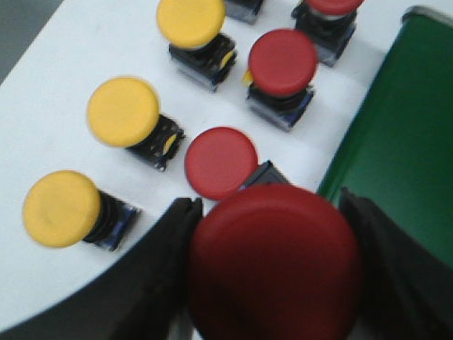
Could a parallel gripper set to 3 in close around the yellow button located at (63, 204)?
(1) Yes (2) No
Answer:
1
